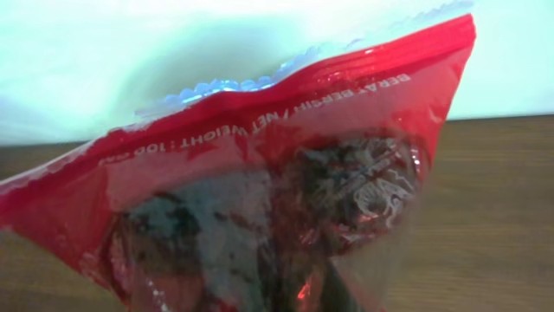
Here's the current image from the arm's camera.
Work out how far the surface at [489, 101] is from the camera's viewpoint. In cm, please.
It's 20.8 cm away.

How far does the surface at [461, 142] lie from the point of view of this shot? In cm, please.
Depth: 21.3 cm.

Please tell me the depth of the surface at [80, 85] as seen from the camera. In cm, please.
Maybe 24.3 cm.

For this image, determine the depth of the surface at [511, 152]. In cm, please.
Roughly 20.1 cm.

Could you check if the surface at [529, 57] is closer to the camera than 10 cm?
Nope.

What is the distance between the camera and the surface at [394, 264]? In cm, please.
It's about 18.3 cm away.

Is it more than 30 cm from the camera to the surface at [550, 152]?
Nope.

